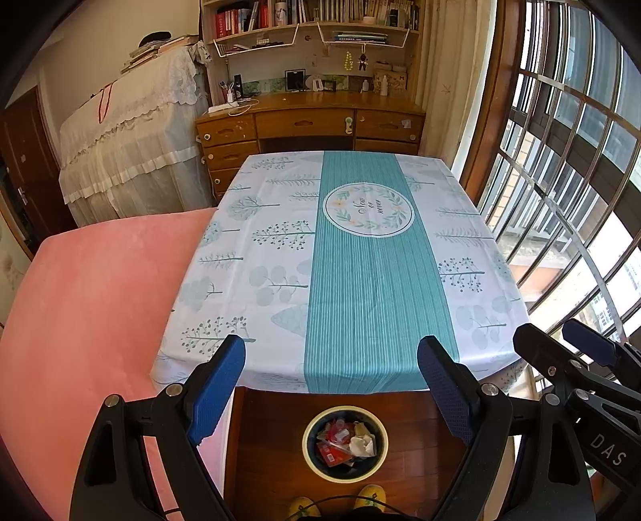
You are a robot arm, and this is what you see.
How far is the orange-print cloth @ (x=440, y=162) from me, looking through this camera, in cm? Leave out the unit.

not in frame

farther from camera: the wooden desk @ (x=309, y=124) than point (x=250, y=204)? Write 1 for yes and 0 for no.

1

